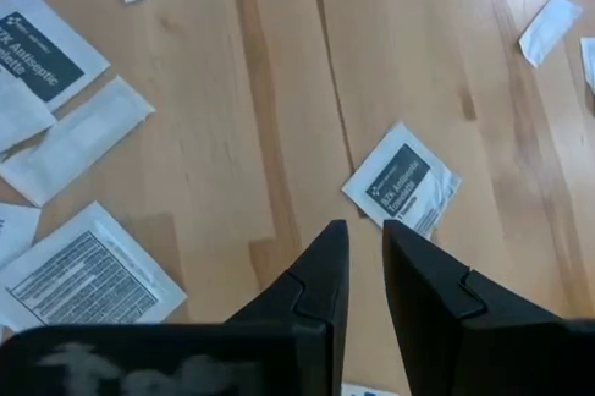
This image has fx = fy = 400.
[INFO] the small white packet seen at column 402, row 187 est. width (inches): 2.0
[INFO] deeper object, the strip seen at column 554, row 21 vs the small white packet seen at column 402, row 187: strip
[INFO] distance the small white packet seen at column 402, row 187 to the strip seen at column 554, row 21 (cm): 17.1
